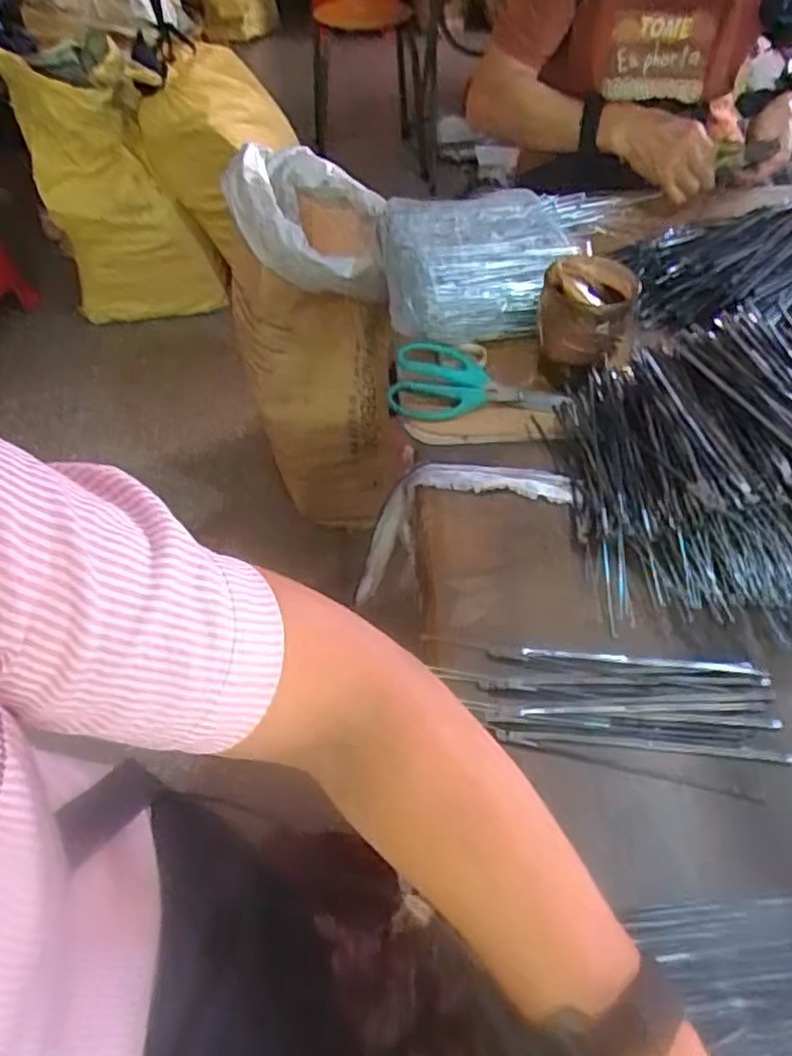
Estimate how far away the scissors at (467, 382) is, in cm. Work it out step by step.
Edges: (395, 372), (563, 399)
Actual size parallel to the image plane ≈ 16.9 cm
Size in pixels = sqrt((563 - 395)^2 + (399 - 372)^2) = 170 px
Focal length ≈ 720 px
Depth = focal length * actual size / size in pixels = 720 * 16.9 / 170 = 71.6 cm
